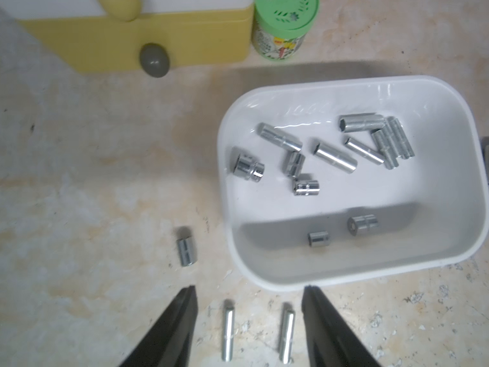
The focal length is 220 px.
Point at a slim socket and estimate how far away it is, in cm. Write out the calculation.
Pixel: (326, 153)
Endpoints: (315, 147), (355, 168)
Size in pixels = √((355 − 315)² + (168 − 147)²) = 45 px
Actual size ≈ 5.2 cm
Distance = focal length × actual size / size in pixels = 220 × 5.2 / 45 = 25.4 cm
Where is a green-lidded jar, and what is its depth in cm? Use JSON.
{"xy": [286, 0], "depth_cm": 21.7}
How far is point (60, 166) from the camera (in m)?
0.231
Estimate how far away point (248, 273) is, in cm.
17.5
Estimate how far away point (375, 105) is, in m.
0.239
